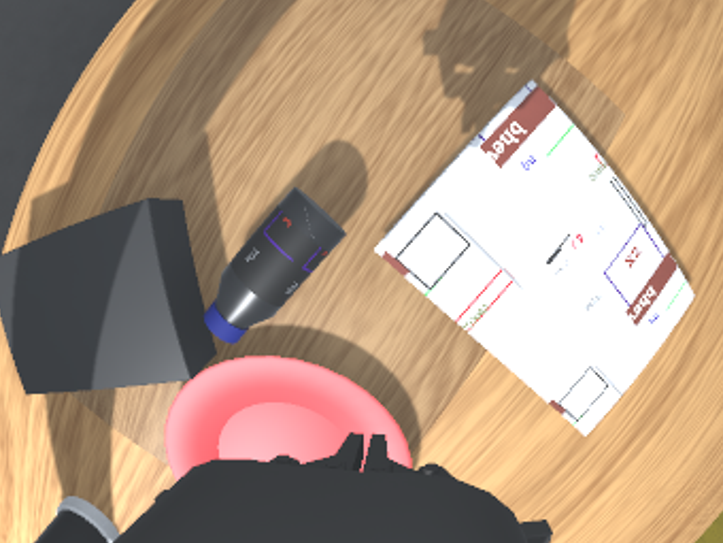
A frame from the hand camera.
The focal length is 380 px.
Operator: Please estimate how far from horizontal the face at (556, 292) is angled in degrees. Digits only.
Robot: 0
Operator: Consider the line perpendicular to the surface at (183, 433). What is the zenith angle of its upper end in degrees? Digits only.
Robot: 20
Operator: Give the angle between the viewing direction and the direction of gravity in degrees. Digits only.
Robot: 8
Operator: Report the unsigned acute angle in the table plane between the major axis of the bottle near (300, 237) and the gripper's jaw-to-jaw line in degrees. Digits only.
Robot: 46
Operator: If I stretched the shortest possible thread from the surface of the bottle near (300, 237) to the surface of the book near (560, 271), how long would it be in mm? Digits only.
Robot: 22
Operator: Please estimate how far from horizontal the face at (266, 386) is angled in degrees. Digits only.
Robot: 20
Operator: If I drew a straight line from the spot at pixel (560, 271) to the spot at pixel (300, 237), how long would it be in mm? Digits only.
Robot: 183
